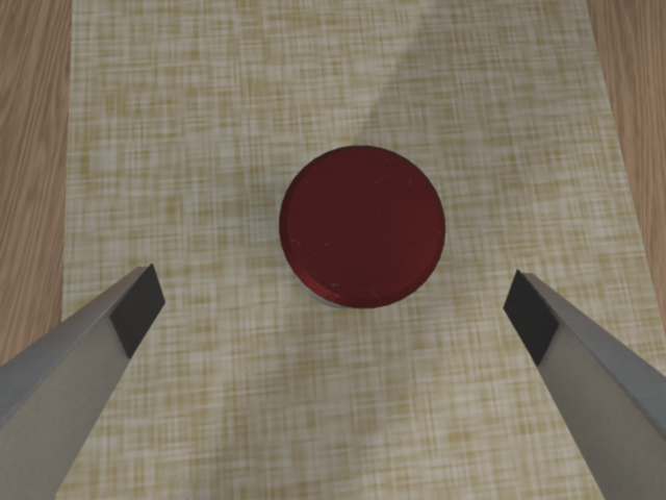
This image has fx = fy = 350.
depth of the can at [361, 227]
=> I'd say 150 mm.
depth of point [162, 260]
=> I'd say 253 mm.
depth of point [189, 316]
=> I'd say 247 mm.
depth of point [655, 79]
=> I'd say 296 mm.
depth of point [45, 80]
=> I'd say 272 mm.
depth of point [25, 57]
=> I'd say 275 mm.
